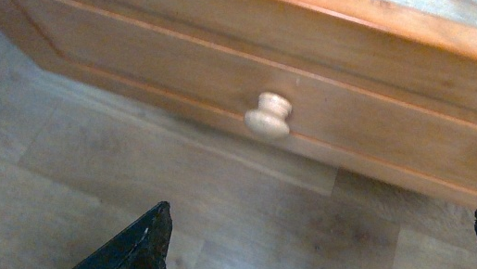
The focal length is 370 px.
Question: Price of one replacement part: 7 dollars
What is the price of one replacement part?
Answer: 7 dollars

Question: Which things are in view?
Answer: A wooden drawer-like front, a pale knob, a plank-like floor and dark gripper parts at the edges.

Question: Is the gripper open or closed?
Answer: It appears open, with dark parts far apart at the left and right of the view.

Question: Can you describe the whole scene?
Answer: The camera looks down at a piece of brown wooden furniture with a drawer-like front and a pale round knob. Below it is a grey-brown floor that looks like wood planks. A dark part, likely of the gripper, shows at the bottom left, and a bit of something dark is at the right edge.

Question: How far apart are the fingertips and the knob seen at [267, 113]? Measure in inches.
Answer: ~3.8 inches

